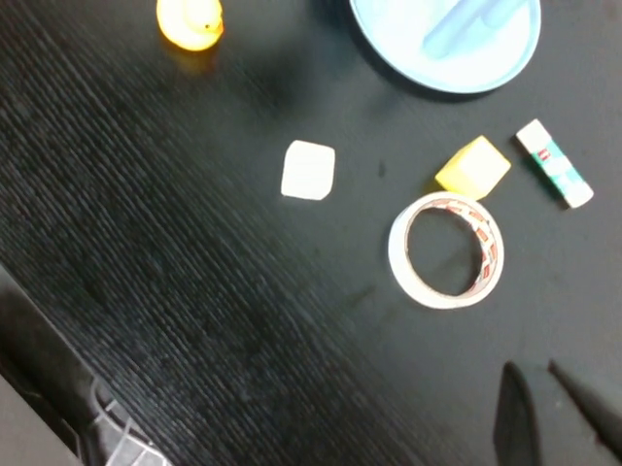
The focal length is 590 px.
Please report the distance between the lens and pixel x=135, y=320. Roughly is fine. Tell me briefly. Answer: From where the picture was taken, pixel x=135, y=320 is about 0.41 m away.
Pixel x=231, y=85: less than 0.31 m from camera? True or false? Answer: false
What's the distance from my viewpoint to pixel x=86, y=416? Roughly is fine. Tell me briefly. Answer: The range from the camera to pixel x=86, y=416 is 1.04 m.
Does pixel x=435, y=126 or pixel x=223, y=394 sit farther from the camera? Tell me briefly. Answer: Of pixel x=435, y=126 and pixel x=223, y=394, the one with the larger depth is pixel x=435, y=126.
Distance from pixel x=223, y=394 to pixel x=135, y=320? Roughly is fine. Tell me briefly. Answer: The distance from pixel x=135, y=320 to pixel x=223, y=394 is 0.08 m.
